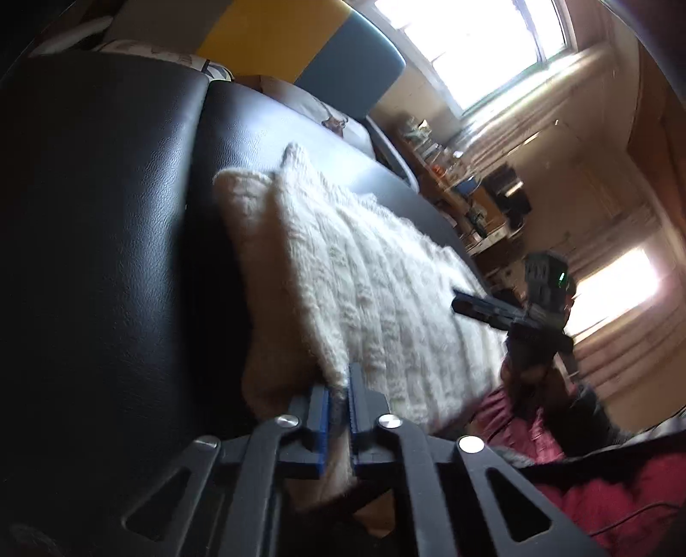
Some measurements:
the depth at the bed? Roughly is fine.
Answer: I can't see the bed here.
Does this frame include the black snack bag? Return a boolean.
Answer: False
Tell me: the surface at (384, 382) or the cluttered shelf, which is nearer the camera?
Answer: Of the surface at (384, 382) and the cluttered shelf, the lower depth value goes to the surface at (384, 382).
